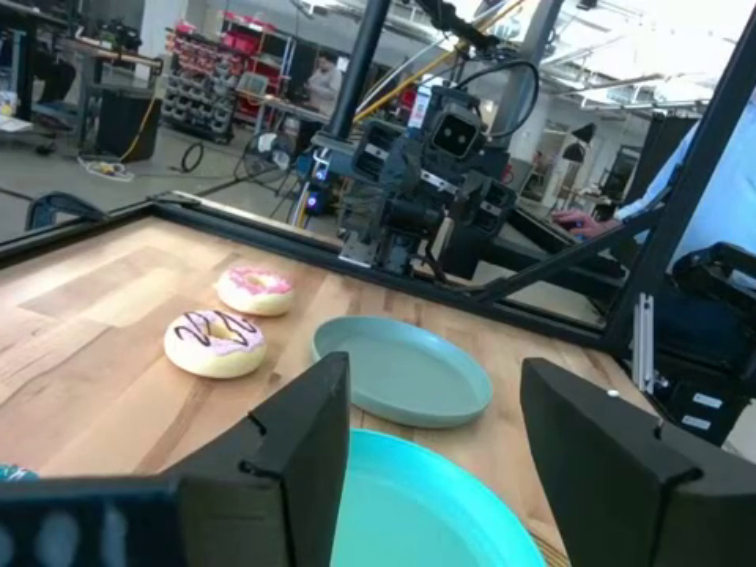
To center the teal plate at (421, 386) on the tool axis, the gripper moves 12 millimeters to the right and 202 millimeters down.
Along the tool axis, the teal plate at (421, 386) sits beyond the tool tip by 338 millimeters.
